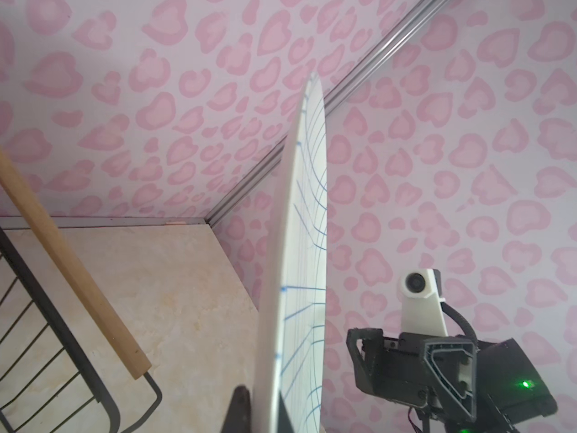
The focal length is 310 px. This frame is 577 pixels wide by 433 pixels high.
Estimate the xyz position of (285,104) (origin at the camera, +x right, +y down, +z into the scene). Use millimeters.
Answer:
(-12, -241, 722)

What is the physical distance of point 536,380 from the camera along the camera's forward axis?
13.49 inches

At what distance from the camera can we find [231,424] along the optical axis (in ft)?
0.24

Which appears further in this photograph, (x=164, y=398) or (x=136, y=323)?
(x=136, y=323)

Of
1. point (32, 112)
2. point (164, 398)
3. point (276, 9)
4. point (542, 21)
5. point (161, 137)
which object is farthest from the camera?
point (542, 21)

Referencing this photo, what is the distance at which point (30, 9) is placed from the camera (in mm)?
285

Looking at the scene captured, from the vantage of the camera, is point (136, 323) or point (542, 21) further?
point (542, 21)

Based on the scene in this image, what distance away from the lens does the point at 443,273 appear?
0.75m

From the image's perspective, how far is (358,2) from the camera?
0.61m

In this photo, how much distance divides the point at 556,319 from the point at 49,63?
0.95 meters

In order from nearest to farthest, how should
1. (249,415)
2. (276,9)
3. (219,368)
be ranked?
1. (249,415)
2. (276,9)
3. (219,368)

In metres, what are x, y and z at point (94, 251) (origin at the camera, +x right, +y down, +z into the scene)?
(-0.349, 0.058, 0.511)

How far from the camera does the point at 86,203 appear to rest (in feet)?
1.77

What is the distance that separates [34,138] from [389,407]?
89.2cm

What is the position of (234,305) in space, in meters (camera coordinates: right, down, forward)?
(-0.142, 0.211, 0.755)

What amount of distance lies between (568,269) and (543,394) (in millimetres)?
451

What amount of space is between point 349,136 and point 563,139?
415 mm

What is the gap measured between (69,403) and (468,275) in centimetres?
77.9

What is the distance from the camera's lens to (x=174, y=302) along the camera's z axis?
0.60 metres

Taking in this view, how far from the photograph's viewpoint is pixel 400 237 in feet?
2.55

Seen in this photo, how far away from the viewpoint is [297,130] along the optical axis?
0.10m

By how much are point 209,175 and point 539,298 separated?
758 millimetres

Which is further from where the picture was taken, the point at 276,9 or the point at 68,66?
the point at 276,9
